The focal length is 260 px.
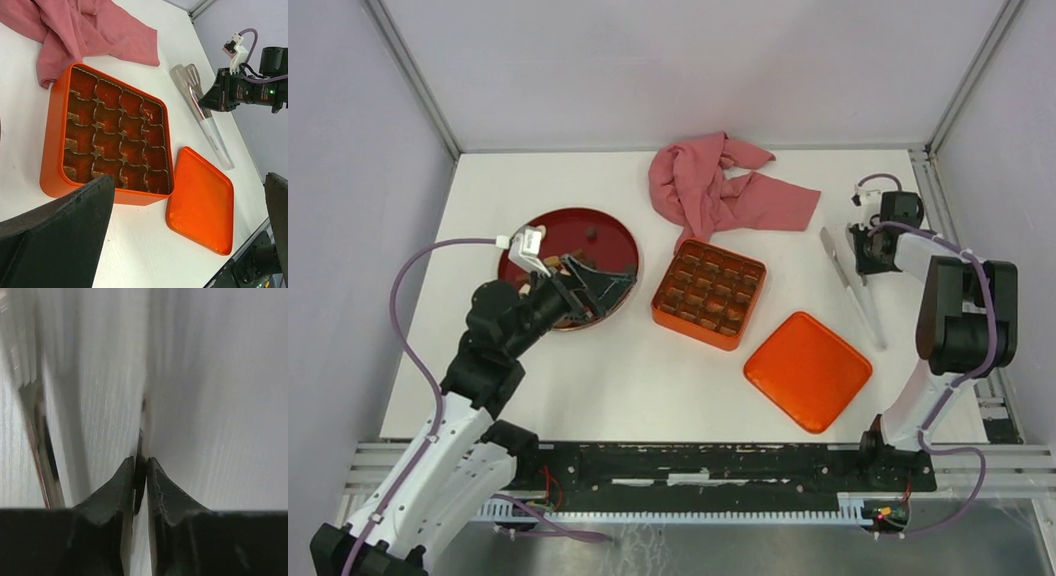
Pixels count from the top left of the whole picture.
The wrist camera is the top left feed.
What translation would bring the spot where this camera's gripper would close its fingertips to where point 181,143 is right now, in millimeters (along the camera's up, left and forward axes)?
(21, -58, 418)

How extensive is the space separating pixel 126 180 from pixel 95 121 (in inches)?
3.79

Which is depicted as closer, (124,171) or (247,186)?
(124,171)

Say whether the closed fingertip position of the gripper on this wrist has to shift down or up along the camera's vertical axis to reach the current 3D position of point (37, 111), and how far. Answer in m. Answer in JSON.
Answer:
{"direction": "up", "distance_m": 0.063}

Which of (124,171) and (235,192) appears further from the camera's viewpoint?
(235,192)

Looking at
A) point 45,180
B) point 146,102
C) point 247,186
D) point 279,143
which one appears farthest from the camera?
point 279,143

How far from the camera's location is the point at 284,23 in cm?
71.6

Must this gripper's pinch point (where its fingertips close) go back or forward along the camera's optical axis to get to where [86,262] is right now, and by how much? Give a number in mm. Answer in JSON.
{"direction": "back", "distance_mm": 33}

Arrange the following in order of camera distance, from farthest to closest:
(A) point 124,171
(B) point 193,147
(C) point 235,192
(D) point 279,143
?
(D) point 279,143
(C) point 235,192
(B) point 193,147
(A) point 124,171

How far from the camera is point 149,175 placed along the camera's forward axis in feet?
1.367

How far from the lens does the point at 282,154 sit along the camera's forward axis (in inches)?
30.51

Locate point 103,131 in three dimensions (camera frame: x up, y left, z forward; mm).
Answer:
(19, 57, 392)

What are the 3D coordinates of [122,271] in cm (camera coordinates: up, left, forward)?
(-17.9, 2.8, 37.2)

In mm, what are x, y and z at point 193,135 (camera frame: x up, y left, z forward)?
(21, -118, 605)

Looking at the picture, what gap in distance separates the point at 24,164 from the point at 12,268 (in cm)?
30.2

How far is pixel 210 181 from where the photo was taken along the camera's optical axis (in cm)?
57.2

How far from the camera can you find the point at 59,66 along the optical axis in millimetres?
416

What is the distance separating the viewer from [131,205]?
1.391 feet

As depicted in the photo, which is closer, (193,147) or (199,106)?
(193,147)

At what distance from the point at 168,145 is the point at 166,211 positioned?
0.119 meters

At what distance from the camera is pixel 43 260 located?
84 millimetres

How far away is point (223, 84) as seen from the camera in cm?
57.1

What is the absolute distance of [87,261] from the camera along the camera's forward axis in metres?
0.115

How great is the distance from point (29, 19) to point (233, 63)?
388 millimetres

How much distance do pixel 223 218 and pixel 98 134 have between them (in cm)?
34.1

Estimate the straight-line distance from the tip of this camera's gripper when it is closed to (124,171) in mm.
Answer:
253

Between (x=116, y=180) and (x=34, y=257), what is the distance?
0.299 meters
